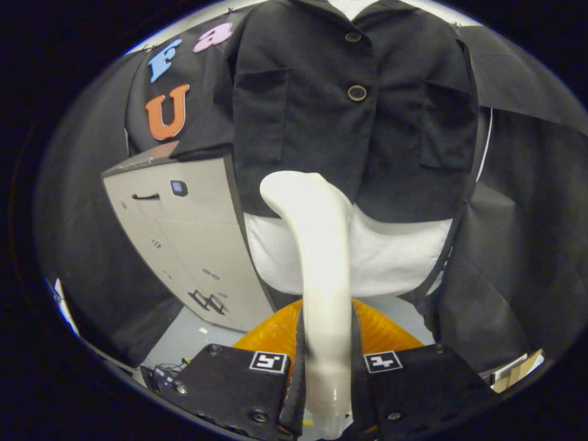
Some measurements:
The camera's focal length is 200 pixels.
[request] What's the range from the camera to the grey cabinet at pixel x=184, y=238? Use m. Round it. Just the number.
[reply] 0.44
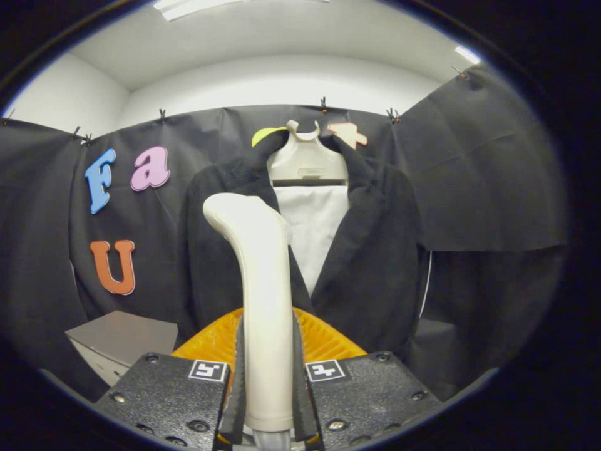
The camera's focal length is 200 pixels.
[request] What's the range from the camera to the black jacket at pixel x=366, y=250? Use m. Round it. Just the number.
[reply] 0.26
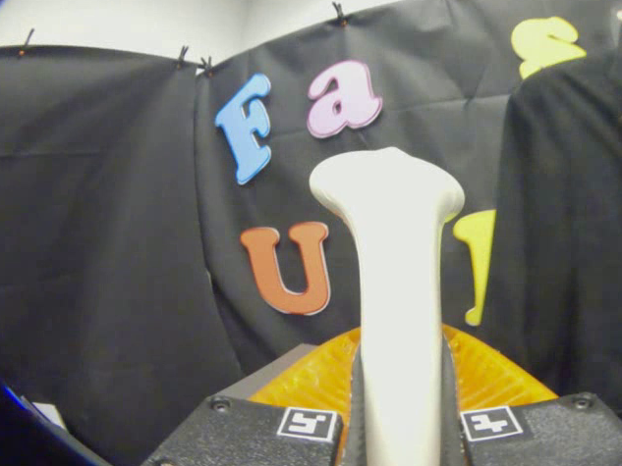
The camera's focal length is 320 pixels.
[request] What's the range from the camera to pixel x=220, y=157? Use m. Round it. Just the number.
[reply] 0.89
